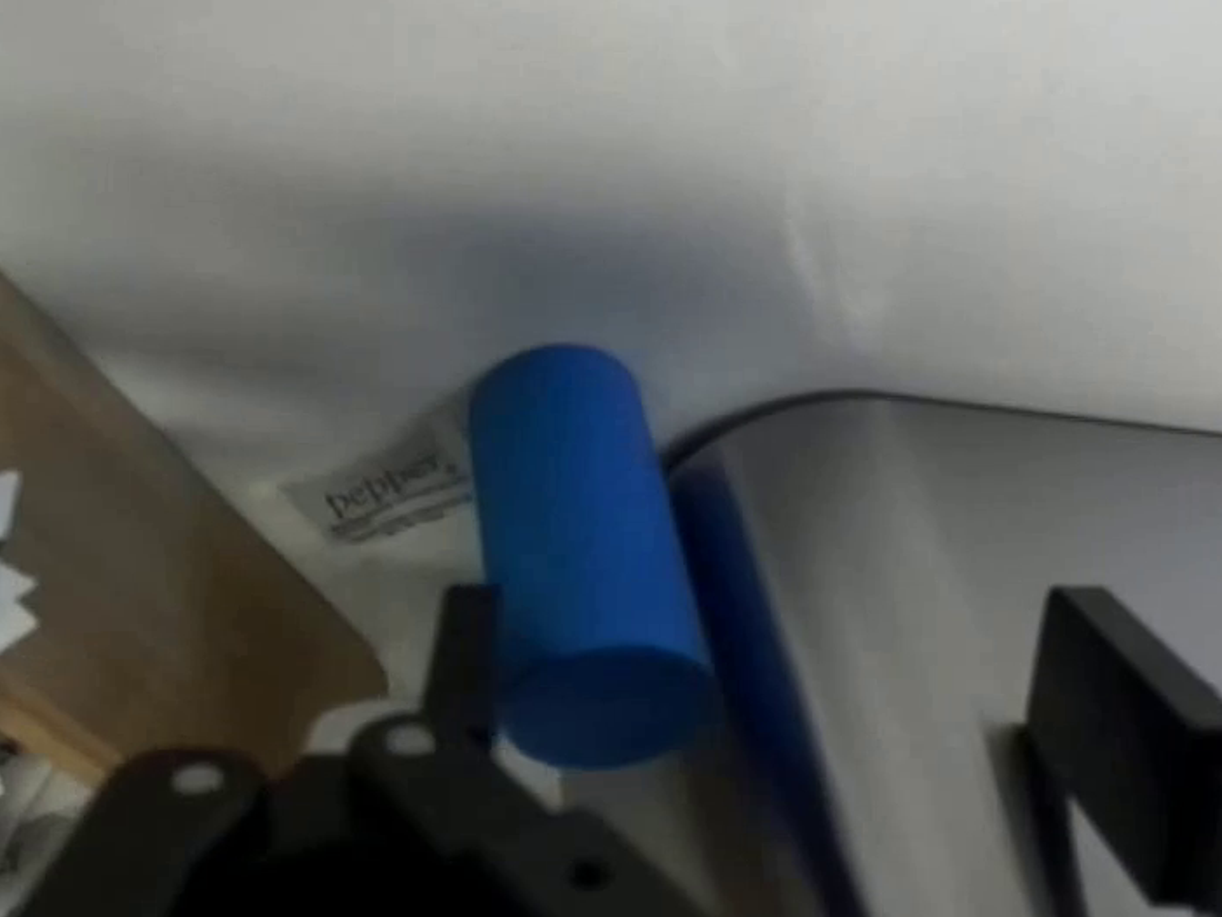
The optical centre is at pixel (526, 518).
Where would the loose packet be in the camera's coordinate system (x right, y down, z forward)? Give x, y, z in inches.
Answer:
-1.0, -0.2, 8.8
